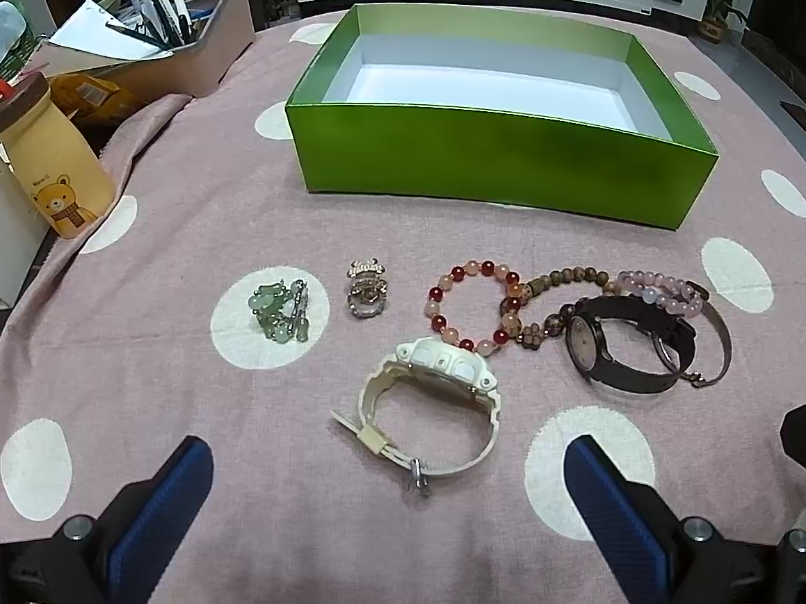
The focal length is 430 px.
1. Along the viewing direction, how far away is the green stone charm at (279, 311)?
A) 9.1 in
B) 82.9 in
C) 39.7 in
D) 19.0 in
A) 9.1 in
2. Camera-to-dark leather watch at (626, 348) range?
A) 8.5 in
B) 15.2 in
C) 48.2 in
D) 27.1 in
A) 8.5 in
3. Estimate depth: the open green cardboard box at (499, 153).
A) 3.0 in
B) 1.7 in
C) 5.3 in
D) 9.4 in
D) 9.4 in
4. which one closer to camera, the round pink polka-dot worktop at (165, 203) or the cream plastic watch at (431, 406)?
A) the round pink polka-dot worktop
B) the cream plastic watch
B) the cream plastic watch
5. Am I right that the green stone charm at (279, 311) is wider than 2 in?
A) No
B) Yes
A) No
